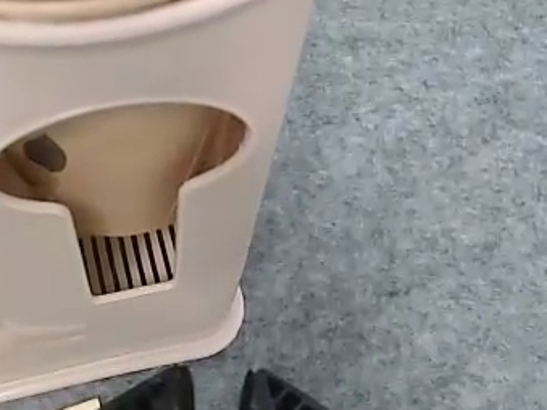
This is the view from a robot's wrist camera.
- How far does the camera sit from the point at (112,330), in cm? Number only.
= 21.0
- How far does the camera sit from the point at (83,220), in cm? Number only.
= 16.9
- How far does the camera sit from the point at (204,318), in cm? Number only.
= 22.4
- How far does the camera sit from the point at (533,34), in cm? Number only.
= 34.1
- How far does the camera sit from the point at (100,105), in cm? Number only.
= 12.3
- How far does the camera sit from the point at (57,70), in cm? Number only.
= 11.2
